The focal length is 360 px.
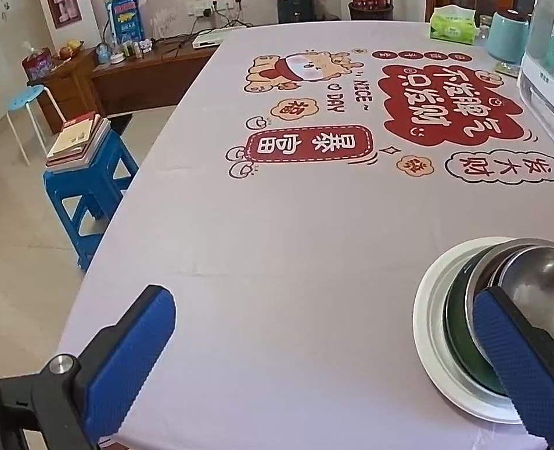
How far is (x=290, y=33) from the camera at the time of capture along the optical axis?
0.974 metres

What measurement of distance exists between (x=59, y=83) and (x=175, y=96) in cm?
90.1

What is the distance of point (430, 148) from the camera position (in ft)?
1.753

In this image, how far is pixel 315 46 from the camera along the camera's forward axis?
2.865ft

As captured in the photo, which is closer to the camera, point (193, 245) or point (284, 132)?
point (193, 245)

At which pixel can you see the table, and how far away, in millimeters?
(294,236), 454 millimeters

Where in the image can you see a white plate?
(430,332)

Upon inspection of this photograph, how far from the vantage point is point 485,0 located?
100.5 centimetres

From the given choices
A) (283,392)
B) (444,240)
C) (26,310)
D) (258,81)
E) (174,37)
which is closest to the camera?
(283,392)

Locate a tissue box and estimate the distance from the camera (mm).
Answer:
(452, 24), 801 mm

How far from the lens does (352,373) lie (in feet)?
1.073

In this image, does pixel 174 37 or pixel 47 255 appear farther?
pixel 174 37

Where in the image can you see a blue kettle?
(508, 35)

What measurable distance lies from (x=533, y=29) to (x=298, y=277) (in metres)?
0.650

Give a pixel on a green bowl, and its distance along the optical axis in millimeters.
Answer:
(459, 338), 289 millimeters

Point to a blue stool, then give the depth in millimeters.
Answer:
(90,177), 1139 millimeters

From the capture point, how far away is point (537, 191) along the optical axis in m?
0.436

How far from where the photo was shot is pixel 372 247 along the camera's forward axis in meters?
0.426

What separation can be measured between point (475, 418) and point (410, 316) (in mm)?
134

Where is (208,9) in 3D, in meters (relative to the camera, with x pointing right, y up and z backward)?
(-0.512, 1.450, -2.099)

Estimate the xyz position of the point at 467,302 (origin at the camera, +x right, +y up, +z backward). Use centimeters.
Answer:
(17.3, -7.6, -29.2)

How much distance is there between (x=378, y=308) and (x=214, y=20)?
2.407 metres

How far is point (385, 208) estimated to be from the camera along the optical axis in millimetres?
464
